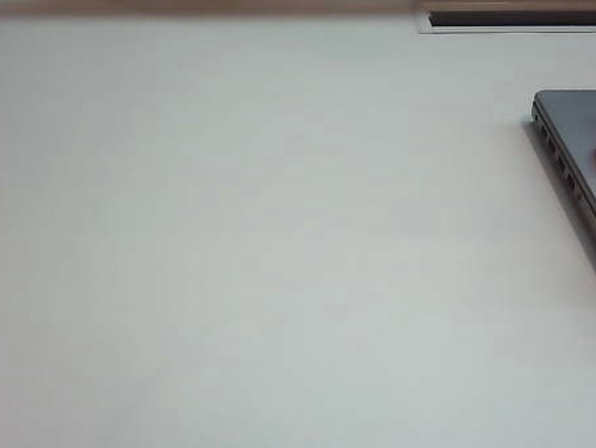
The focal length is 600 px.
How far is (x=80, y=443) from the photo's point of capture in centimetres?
23.5

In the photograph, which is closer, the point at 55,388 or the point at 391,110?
the point at 55,388

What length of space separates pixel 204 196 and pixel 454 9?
423mm

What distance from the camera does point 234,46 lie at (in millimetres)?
582

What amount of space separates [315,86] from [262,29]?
0.15 m

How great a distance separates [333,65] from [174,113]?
15.7 cm

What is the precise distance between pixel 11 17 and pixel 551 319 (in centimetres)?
63.9

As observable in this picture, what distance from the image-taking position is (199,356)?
269 mm

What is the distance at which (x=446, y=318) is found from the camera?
0.936 feet

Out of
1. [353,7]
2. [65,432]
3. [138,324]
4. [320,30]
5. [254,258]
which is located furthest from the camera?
[353,7]

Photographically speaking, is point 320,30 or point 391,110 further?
point 320,30

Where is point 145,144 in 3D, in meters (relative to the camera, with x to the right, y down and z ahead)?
(-0.110, -0.057, 0.431)

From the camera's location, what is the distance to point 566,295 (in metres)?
0.29

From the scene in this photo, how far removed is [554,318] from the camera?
0.28m

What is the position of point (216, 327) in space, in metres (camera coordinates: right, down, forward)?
(-0.039, 0.049, 0.283)

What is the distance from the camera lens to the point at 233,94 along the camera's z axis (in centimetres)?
49.5

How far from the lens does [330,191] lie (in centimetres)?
37.6

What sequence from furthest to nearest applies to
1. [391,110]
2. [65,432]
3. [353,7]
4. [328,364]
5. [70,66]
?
[353,7]
[70,66]
[391,110]
[328,364]
[65,432]

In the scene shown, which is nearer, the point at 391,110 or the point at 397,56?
the point at 391,110

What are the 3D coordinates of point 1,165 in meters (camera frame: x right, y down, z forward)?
(-0.203, -0.040, 0.411)

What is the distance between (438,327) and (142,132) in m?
0.27

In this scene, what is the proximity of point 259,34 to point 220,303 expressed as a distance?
387 mm

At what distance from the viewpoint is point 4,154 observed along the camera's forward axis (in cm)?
42.3
